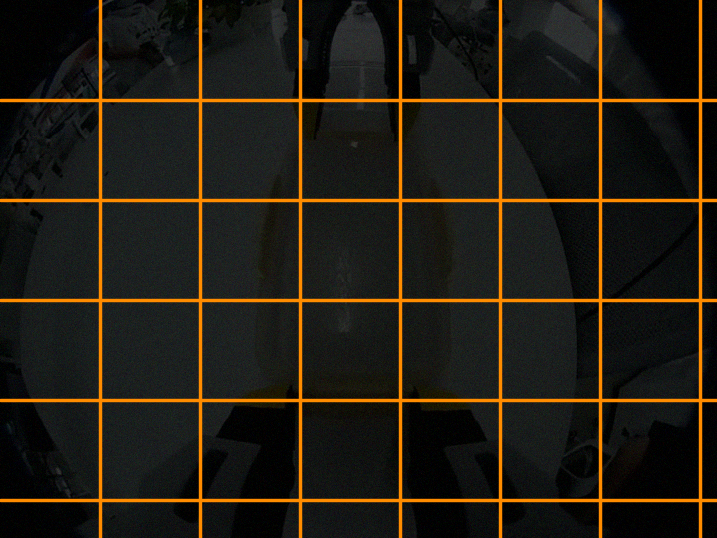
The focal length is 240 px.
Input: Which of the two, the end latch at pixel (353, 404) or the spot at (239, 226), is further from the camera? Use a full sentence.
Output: For the end latch at pixel (353, 404) versus the spot at (239, 226), the deeper object is the spot at (239, 226).
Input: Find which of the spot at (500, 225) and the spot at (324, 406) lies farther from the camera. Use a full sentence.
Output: In this photo, of the spot at (500, 225) and the spot at (324, 406), the more distant one is the spot at (500, 225).
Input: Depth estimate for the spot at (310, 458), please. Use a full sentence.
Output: From the viewpoint of this photo, the spot at (310, 458) is 0.108 m away.
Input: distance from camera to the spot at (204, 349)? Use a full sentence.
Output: As far as I can tell, the spot at (204, 349) is 0.126 m from the camera.
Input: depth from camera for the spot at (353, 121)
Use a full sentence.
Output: In this image, the depth of the spot at (353, 121) is roughly 0.189 m.
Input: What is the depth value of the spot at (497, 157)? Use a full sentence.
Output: In camera coordinates, the spot at (497, 157) has a depth of 0.185 m.
